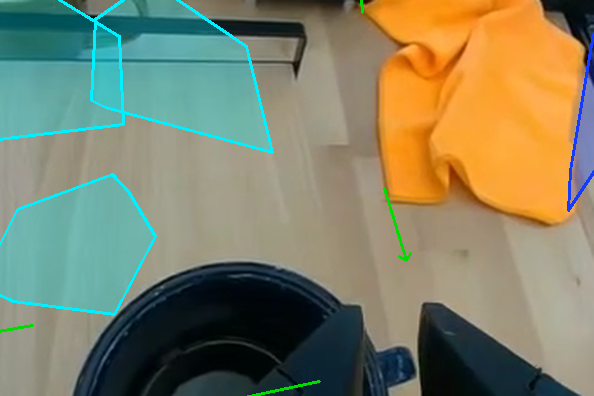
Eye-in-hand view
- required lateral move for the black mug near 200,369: left
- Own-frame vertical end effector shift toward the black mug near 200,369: down
